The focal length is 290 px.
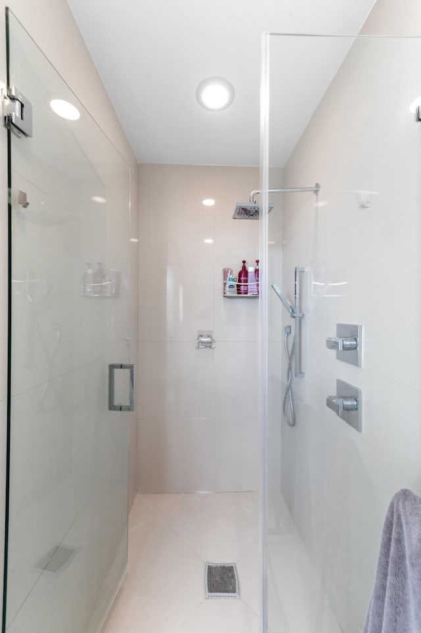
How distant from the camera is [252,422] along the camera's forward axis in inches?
86.4

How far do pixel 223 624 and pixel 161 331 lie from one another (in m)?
1.57

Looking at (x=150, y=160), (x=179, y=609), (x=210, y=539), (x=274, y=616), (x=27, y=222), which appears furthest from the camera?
(x=150, y=160)

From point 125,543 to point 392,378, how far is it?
1.50 m

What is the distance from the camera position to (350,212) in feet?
2.99

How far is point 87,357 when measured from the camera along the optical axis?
3.59 feet

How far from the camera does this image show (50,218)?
0.85 m

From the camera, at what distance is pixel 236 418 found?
2.18 m

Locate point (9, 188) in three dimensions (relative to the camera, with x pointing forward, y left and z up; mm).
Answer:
(715, 499, 317)

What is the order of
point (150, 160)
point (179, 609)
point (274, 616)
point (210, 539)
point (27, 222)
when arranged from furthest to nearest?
point (150, 160) → point (210, 539) → point (179, 609) → point (274, 616) → point (27, 222)

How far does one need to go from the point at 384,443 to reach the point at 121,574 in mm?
1376

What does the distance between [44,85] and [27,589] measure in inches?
54.1

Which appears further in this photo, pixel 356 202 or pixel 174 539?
pixel 174 539

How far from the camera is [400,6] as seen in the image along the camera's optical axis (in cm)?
88

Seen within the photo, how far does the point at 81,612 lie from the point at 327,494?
3.18ft

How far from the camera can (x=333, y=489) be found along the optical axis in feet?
3.15

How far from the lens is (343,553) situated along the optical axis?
92 centimetres

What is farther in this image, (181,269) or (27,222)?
(181,269)

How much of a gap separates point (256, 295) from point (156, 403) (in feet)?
3.59

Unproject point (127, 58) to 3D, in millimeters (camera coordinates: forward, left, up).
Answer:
(1280, 367, 1147)

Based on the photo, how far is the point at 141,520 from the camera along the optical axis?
1.86 metres

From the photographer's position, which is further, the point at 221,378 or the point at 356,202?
the point at 221,378

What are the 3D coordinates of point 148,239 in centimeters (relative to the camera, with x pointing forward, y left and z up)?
(215, 46, 57)
